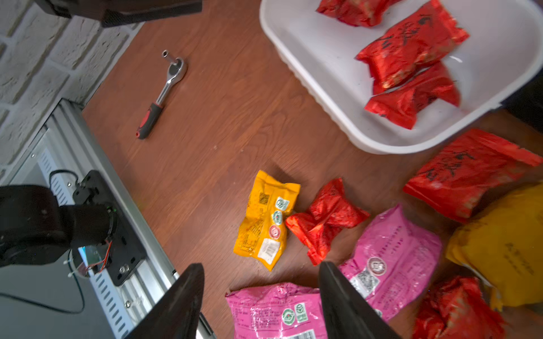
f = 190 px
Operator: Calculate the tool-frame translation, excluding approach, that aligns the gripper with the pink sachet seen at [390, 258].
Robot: right by 12.0 cm / down by 6.5 cm
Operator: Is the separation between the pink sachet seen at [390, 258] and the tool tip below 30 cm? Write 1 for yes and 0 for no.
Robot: 1
